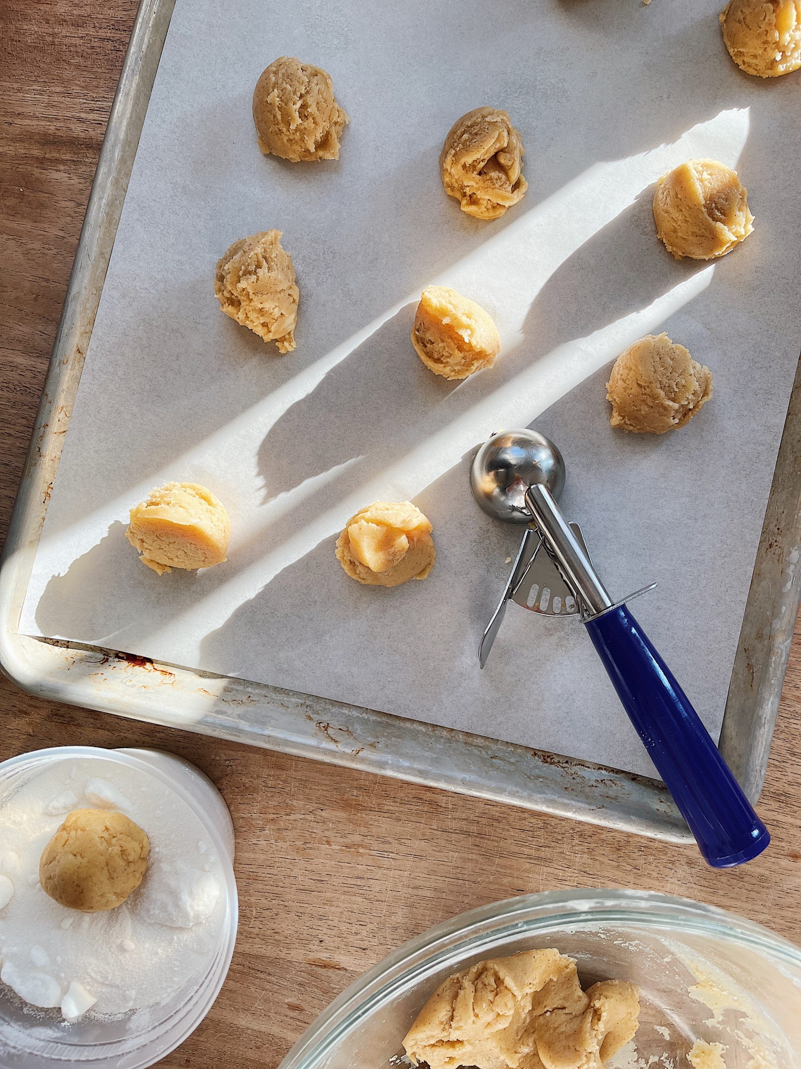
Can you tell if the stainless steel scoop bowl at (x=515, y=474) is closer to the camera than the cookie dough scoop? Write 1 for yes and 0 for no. 0
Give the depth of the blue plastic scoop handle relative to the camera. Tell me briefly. Roughly 40 cm from the viewpoint.
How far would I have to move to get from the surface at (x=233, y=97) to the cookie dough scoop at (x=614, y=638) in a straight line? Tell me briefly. approx 33 cm
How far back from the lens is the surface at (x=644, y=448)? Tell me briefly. Roughly 50 cm from the viewpoint.
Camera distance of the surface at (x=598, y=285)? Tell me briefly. It's about 51 cm away.
